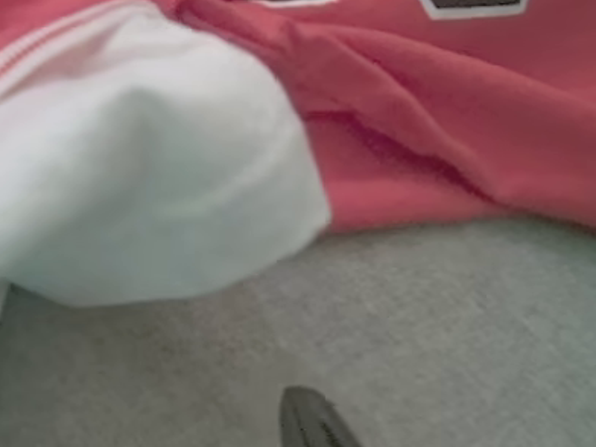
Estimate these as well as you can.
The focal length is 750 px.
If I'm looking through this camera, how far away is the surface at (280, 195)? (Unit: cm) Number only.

11.3

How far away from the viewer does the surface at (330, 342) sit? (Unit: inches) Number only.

5.9

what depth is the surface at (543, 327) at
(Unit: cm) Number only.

18.4

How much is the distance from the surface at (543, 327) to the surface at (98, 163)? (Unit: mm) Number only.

123

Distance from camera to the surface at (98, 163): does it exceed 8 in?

Nope

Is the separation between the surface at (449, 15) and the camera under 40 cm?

Yep

